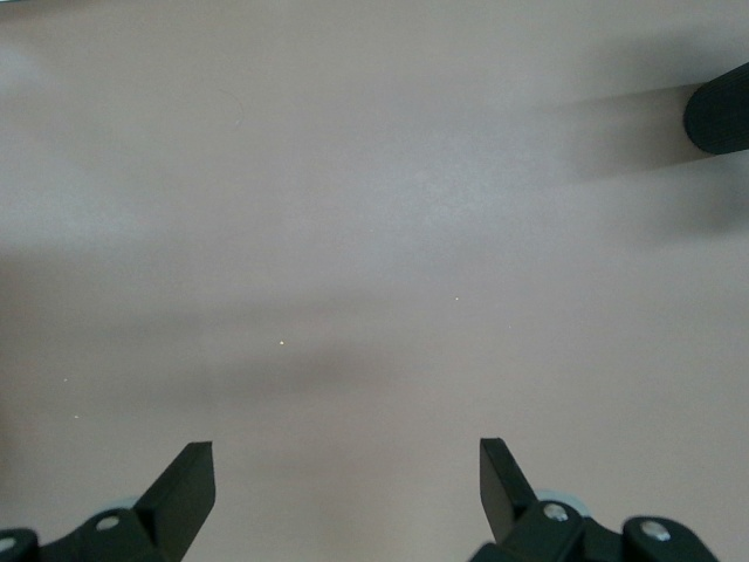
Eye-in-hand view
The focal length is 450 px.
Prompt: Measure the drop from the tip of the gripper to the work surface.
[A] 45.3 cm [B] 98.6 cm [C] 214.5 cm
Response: A

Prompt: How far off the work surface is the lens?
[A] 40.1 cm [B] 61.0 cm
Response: B

